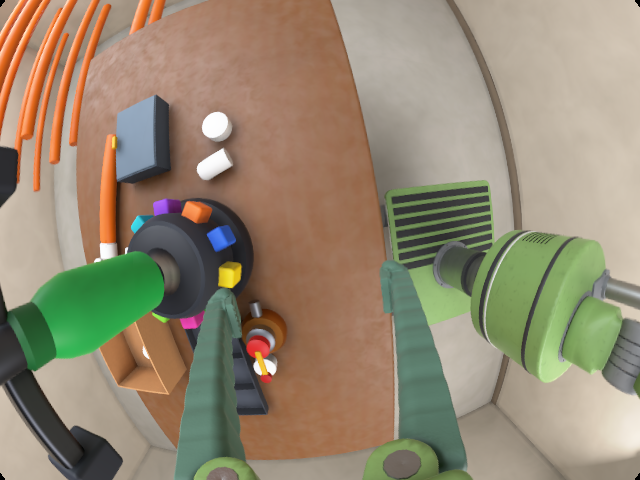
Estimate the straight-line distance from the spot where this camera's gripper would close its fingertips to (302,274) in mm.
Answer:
343

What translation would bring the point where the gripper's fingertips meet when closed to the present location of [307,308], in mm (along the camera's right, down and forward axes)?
(-20, 118, 351)

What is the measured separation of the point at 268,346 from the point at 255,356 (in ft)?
0.130

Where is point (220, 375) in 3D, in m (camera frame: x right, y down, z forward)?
(-0.047, 0.064, 0.094)

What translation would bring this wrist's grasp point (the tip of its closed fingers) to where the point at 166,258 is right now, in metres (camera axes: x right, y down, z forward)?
(-0.248, -0.022, 0.117)

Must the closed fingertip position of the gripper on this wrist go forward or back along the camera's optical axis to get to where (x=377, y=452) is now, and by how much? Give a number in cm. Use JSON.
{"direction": "back", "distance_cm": 18.5}

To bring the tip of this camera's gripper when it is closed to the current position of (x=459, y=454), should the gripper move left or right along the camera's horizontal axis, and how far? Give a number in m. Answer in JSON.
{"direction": "right", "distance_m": 0.047}

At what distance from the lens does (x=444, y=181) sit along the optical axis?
1.354 metres

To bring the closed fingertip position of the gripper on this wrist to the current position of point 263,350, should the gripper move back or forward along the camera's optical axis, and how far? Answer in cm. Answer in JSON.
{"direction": "forward", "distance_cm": 24.7}

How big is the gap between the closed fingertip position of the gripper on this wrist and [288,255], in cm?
33.9

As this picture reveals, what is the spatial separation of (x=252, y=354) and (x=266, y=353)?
0.032 m

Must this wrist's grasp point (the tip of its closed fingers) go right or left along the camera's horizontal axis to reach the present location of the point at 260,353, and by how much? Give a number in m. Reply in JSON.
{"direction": "left", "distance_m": 0.119}

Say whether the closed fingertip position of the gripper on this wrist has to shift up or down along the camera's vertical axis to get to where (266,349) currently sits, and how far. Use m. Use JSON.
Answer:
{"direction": "down", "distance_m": 0.186}

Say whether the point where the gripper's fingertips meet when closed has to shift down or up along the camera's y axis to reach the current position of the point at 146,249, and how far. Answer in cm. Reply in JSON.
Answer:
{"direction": "up", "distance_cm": 3.6}

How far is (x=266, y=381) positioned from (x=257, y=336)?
0.372 ft

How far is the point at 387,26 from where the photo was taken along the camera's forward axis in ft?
3.932

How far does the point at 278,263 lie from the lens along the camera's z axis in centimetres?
56.1

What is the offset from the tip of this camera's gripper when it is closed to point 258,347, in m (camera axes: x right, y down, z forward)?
(-0.123, 0.181, 0.245)

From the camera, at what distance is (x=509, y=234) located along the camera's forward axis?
19.43 inches

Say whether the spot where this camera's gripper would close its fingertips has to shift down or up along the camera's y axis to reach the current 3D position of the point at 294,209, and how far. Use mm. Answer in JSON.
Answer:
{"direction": "up", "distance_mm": 124}
